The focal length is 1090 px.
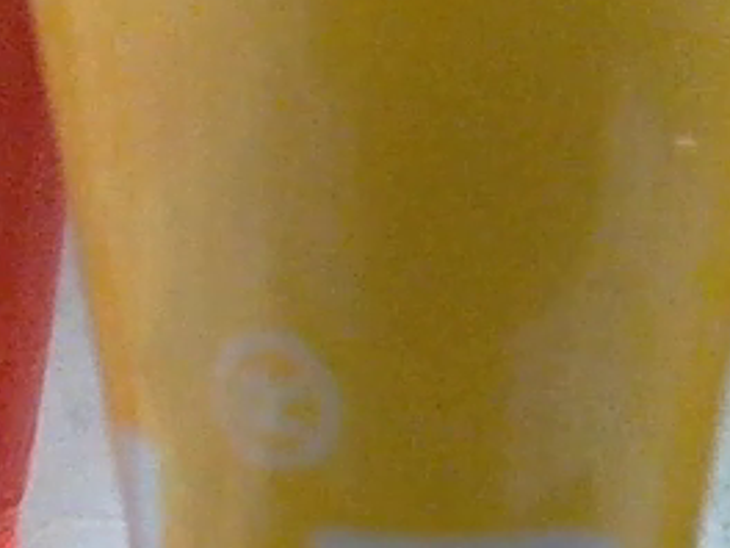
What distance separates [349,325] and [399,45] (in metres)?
0.013

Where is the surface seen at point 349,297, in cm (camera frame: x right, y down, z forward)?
(-0.1, 0.1, 4.9)

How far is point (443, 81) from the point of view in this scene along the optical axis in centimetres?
4.7

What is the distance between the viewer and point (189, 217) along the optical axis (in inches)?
2.02

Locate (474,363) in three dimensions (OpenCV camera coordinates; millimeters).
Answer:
(5, 4, 50)

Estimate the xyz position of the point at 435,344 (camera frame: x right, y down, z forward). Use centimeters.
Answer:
(0.3, 0.3, 5.0)

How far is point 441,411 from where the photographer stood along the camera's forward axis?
0.050 meters

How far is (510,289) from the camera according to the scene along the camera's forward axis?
0.163 ft

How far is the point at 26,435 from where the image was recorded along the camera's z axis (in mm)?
124

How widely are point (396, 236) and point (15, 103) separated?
0.074 m

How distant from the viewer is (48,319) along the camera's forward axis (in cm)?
12.5

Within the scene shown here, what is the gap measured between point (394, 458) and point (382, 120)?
1.6cm

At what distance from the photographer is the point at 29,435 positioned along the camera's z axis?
0.124m

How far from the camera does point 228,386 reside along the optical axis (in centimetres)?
5.2

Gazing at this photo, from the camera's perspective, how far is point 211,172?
5.0 cm

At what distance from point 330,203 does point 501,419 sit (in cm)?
1.3

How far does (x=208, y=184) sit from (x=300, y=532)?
0.056ft
